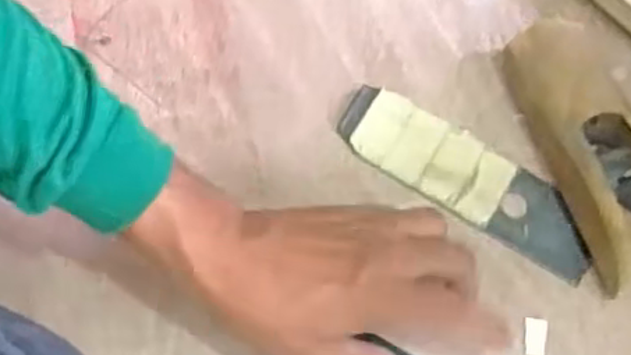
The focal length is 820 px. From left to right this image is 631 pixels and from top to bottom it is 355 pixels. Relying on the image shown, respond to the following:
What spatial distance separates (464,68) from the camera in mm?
565

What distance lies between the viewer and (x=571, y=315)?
52.3 centimetres

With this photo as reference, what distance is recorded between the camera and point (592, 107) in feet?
1.729

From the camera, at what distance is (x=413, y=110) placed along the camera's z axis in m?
0.548

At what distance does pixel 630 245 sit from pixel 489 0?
0.611 feet

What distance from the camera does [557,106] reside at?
526mm

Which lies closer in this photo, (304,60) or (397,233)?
(397,233)

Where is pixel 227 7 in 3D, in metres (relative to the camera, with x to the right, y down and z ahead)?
(-0.060, -0.113, 0.554)

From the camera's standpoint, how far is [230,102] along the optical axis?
21.05 inches

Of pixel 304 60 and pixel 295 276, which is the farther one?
pixel 304 60

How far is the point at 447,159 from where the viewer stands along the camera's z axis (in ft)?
1.771

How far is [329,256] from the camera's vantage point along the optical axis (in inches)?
17.30

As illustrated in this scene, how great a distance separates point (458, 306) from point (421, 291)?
0.072ft

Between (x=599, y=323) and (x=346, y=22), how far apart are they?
247mm

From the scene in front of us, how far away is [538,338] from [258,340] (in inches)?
7.18

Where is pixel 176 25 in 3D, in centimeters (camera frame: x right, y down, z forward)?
(-9.3, -10.1, 54.6)

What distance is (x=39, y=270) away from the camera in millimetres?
492

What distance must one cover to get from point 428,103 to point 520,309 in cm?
14.2

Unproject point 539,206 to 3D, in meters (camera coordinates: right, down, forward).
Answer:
(0.137, 0.019, 0.536)

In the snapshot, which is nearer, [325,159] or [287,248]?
[287,248]

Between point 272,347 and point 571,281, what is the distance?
20.1cm
